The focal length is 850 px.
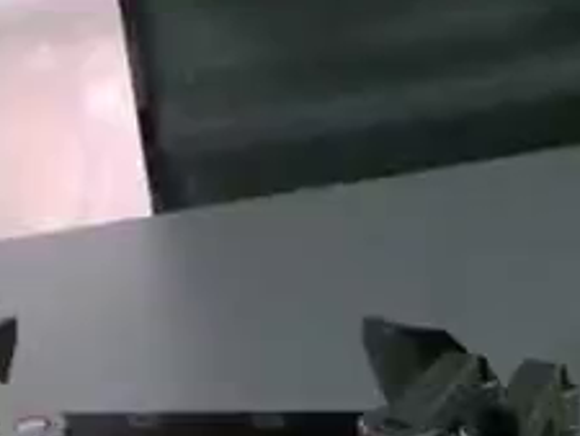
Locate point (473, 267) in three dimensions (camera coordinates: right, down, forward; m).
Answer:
(0.100, 0.026, 0.511)

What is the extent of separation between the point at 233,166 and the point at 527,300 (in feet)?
3.69

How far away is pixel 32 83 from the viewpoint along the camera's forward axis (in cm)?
167.7

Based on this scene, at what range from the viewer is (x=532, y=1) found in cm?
160.1

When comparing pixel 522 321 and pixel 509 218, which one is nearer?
pixel 522 321

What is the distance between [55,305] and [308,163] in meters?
1.09

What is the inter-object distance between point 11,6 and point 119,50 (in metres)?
0.24

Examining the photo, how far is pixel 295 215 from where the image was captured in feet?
2.06

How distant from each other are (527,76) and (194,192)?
1.996 ft

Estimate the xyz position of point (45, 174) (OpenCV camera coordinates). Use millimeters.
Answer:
(-516, -90, 1740)

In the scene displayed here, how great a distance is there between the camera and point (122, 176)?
1757mm

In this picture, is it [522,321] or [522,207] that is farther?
[522,207]

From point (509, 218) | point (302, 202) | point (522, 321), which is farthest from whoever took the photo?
point (302, 202)

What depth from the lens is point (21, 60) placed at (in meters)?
1.66

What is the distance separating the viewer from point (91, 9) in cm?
163.0

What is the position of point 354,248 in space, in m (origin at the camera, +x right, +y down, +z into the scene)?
(0.038, 0.018, 0.553)

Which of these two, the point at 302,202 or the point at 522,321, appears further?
the point at 302,202

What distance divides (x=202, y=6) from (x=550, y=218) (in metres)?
1.04

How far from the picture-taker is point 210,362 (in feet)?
1.42

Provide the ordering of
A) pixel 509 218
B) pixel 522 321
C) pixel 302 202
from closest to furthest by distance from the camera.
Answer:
1. pixel 522 321
2. pixel 509 218
3. pixel 302 202

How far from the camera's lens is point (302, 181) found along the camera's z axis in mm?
1594

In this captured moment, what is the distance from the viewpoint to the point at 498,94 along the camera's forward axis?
49.04 inches

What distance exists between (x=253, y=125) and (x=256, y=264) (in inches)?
26.69
